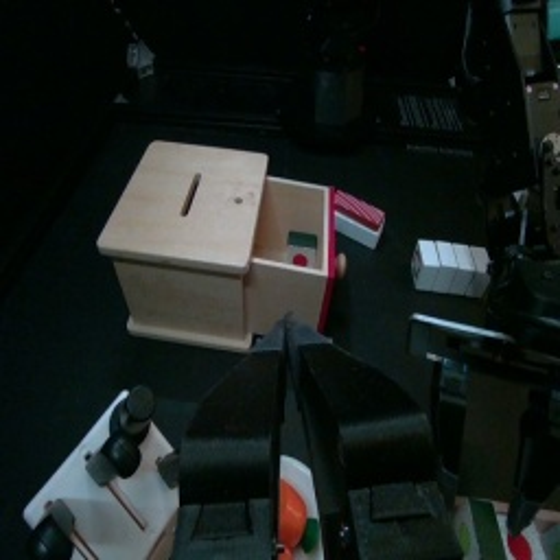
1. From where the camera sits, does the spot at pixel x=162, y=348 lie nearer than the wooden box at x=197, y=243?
No.
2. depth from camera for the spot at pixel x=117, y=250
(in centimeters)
36.8cm.
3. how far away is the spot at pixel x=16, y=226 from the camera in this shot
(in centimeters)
54.0cm.
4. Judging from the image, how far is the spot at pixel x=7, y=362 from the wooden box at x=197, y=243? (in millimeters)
281mm.
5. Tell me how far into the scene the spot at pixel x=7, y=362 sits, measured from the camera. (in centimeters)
42.8cm.
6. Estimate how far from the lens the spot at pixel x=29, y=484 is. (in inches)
13.8in.
